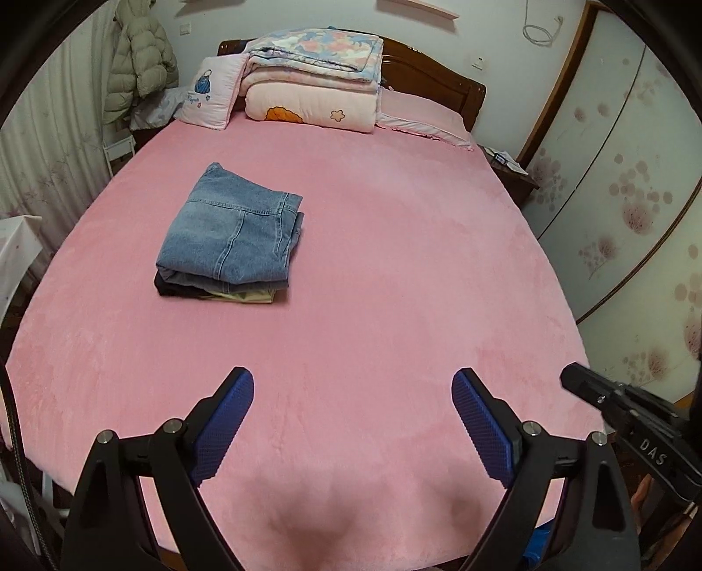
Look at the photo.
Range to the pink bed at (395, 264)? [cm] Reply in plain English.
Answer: Somewhere near 65.4 cm.
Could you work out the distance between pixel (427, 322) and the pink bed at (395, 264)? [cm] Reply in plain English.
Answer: I'd say 16.9 cm.
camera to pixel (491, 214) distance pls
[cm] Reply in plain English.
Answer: It's 94.6 cm away.
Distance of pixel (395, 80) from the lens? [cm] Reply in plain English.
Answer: I'd say 125.9 cm.
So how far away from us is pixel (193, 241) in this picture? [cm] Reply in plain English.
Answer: Pixel (193, 241) sits about 44.9 cm away.
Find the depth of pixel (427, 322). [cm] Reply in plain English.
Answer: Roughly 57.0 cm.
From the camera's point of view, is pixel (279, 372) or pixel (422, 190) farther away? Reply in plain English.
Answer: Pixel (422, 190) is farther.
